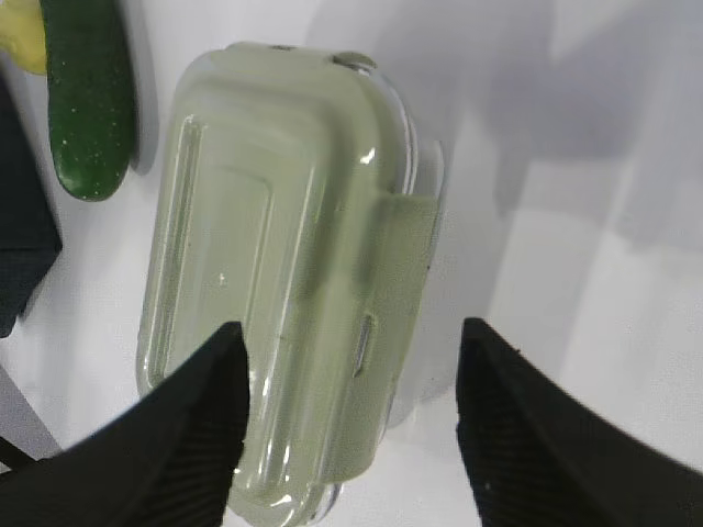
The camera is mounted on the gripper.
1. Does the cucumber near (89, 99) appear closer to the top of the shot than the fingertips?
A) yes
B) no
A
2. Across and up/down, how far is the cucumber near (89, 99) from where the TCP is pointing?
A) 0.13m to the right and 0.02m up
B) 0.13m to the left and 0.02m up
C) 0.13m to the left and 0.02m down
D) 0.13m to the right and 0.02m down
B
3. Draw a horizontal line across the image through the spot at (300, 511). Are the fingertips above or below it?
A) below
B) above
B
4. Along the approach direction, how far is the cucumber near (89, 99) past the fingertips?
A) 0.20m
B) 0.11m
A
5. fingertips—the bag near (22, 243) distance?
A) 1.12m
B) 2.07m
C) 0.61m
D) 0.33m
D
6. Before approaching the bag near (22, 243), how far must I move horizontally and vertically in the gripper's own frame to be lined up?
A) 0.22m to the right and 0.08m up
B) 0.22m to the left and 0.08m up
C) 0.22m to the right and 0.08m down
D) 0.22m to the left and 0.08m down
D
